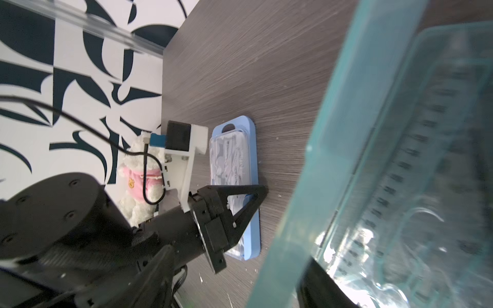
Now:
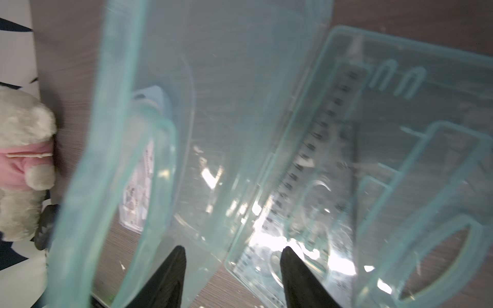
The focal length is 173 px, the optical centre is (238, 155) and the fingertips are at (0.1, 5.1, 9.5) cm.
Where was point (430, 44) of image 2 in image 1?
out of view
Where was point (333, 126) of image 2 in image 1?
[436, 138]
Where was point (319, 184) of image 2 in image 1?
[424, 212]
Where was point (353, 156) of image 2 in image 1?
[477, 174]
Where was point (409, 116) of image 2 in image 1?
out of view
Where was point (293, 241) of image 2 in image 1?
[391, 288]
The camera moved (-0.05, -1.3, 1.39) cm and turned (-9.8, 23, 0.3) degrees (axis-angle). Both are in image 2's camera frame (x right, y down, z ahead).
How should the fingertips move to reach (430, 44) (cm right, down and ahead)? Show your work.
In image 1: out of view, so can't triangulate
Depth by eye ≈ 12.0 cm
Right of the camera ≈ 13.4 cm
Down from the camera ≈ -7.2 cm
From the fingertips = (right, down, depth) - fingertips = (13.4, -7.2, 12.0) - (0.1, 5.1, 9.5) = (13.3, -12.3, 2.5) cm
If I closed now, would that point be between the fingertips? no
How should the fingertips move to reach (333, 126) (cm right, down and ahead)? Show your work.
In image 1: (436, 138)
Lens distortion: small
Without the rotation = (436, 138) rotated by (9.8, -23, -0.3) degrees = (325, 115)
Shift in y = 115 - 126 = -11 px
Pixels from centre = 115 - 155 = -40 px
Depth = (focal length * move down - pixels from centre * move ahead) / shift = (173 * (-1.3) - (-40) * 1.39) / (-11) = (-224.9 - (-55.6)) / (-11) = -169.3 / (-11) = 15.4 cm
Right of the camera ≈ 8.5 cm
Down from the camera ≈ -2.4 cm
From the fingertips = (right, down, depth) - fingertips = (8.5, -2.4, 15.4) - (0.1, 5.1, 9.5) = (8.4, -7.5, 5.9) cm
If I closed now, would that point be between the fingertips? no
